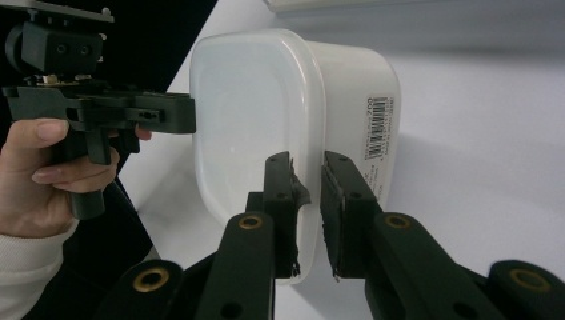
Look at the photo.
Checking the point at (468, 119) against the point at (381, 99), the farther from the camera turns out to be the point at (468, 119).
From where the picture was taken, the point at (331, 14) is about 27.5 cm away.
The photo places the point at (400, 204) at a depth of 16.8 cm.
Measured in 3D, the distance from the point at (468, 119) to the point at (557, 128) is 3.7 cm.
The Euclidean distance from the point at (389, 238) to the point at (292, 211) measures 2.4 cm.
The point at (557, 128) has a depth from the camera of 13.4 cm.
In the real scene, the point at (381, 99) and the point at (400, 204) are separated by 6.8 cm, point to point.
